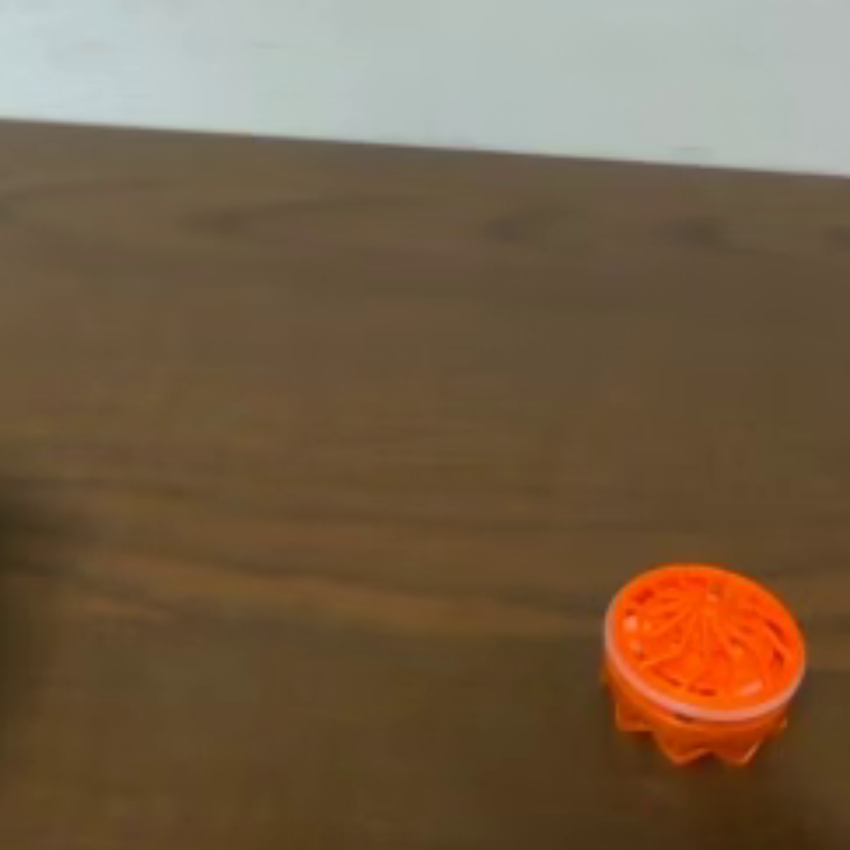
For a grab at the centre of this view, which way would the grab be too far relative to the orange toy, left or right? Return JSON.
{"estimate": "left"}
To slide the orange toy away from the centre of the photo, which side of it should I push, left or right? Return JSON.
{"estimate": "left"}
